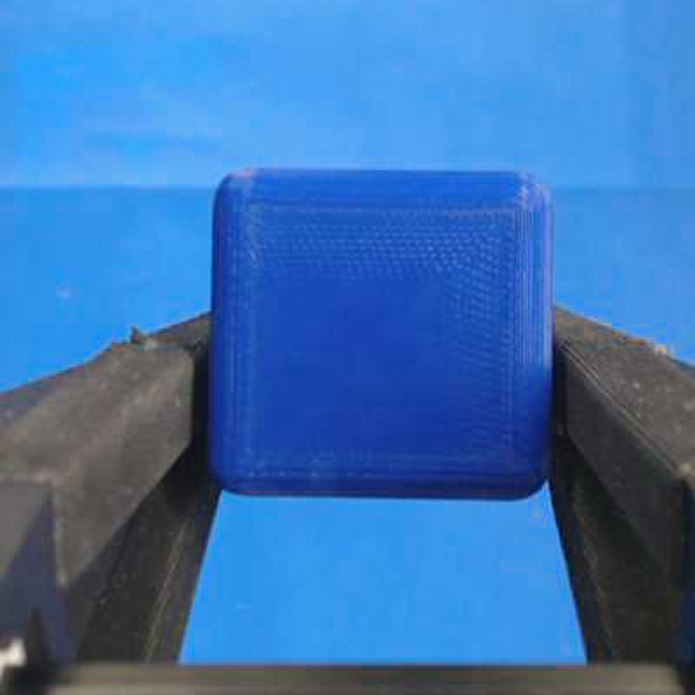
1. For a two-finger grasp, how wide is the blue block? Report lengths in inches. Leave out the unit.
1.6
